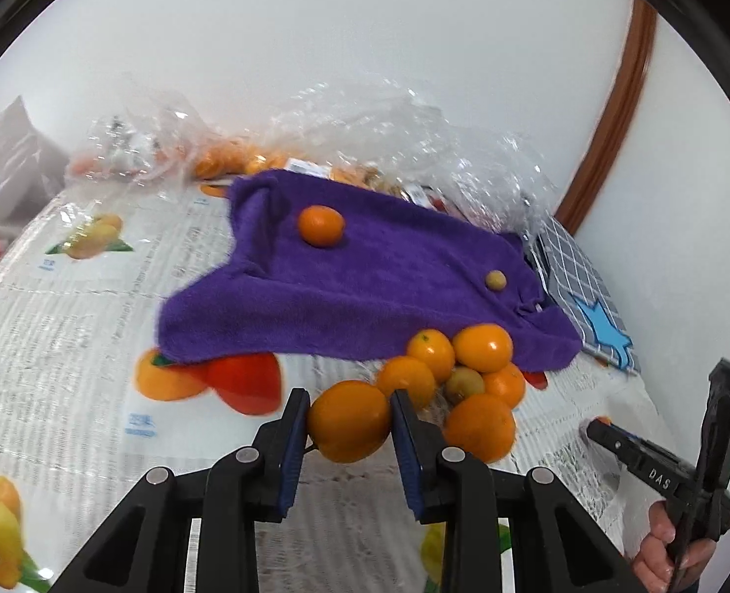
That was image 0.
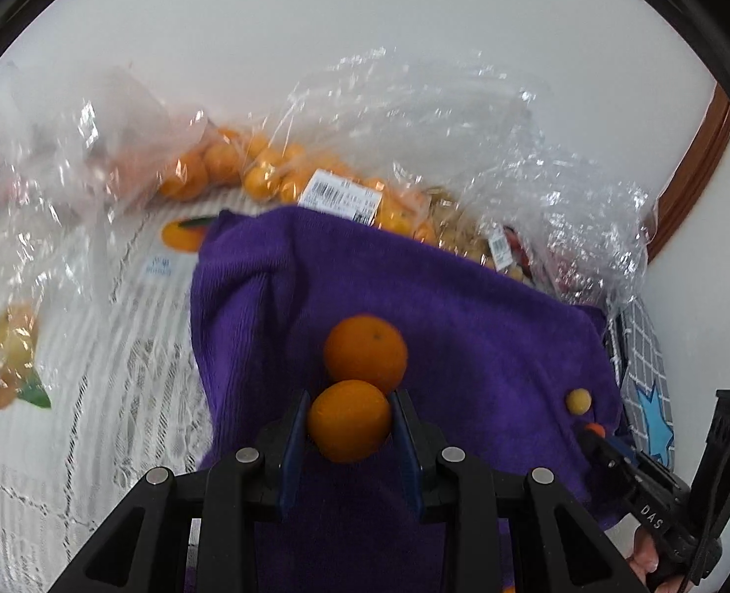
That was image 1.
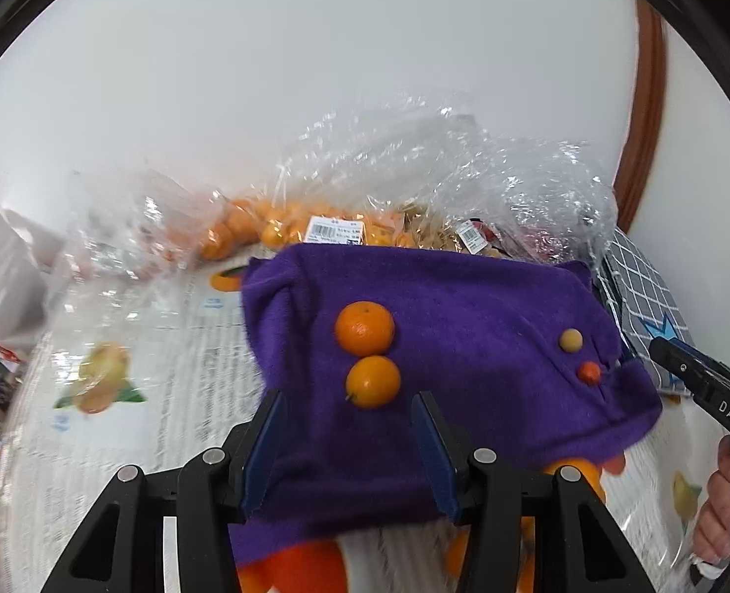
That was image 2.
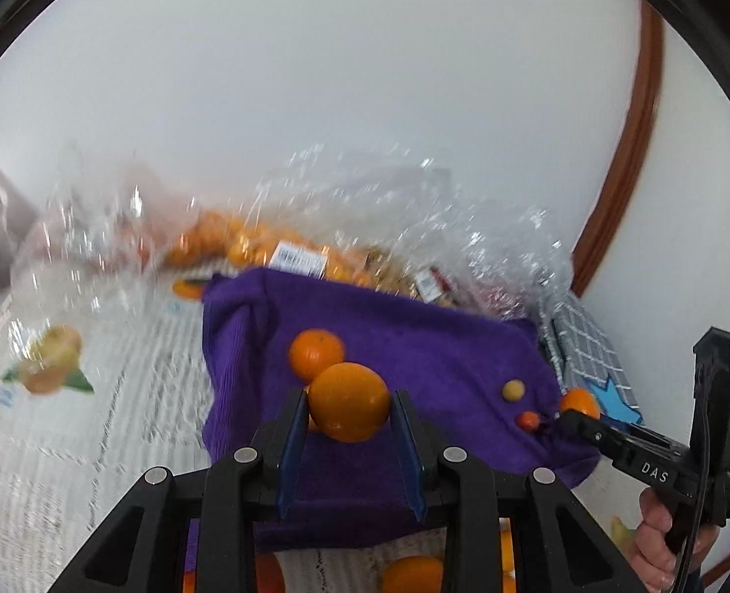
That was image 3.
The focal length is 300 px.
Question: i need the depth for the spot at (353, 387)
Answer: 115 millimetres

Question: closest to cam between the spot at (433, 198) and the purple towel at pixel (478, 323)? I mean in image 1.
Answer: the purple towel at pixel (478, 323)

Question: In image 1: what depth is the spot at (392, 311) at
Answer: 198 millimetres

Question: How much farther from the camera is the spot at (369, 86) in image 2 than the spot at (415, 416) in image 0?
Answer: 223 millimetres

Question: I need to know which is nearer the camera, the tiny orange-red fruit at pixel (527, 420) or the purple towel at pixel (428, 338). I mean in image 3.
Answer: the tiny orange-red fruit

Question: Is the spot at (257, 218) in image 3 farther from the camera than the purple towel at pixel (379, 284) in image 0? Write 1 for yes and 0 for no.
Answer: 1

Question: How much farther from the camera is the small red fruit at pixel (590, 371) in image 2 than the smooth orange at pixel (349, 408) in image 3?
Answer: 96 millimetres

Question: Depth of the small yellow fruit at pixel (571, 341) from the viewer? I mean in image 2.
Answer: 239 millimetres

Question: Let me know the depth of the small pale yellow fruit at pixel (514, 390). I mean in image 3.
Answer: 271 millimetres

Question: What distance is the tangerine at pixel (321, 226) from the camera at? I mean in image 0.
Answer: 254 millimetres

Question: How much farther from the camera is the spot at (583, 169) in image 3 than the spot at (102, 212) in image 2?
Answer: 303 millimetres

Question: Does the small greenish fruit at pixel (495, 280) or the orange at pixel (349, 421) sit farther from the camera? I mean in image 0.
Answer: the small greenish fruit

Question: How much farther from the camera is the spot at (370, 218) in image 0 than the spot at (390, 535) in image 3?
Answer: 219 millimetres

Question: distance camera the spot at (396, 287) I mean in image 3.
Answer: 348 millimetres

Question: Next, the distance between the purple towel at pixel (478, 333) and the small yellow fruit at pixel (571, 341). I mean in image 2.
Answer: 100 millimetres

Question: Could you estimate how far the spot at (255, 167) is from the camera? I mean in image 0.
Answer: 347 millimetres

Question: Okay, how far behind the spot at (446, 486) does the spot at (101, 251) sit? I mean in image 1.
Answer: 63 millimetres

